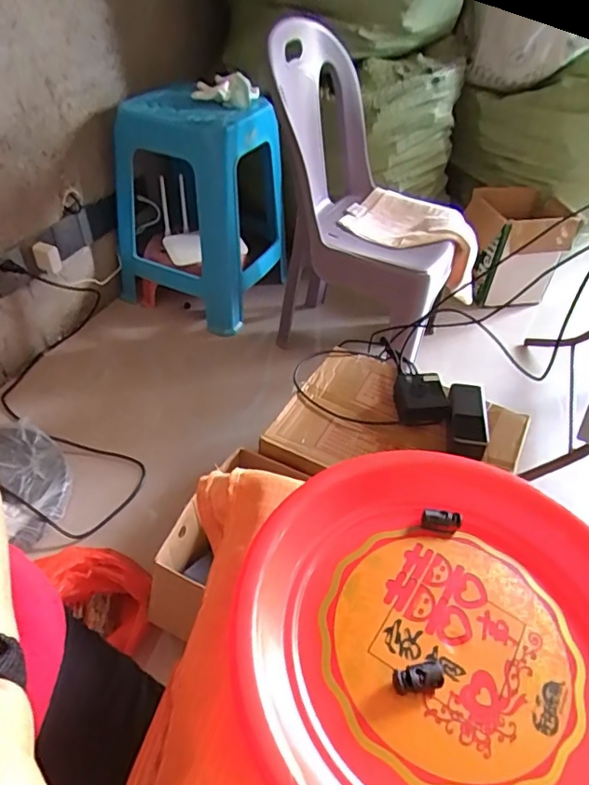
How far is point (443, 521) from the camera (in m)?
0.383
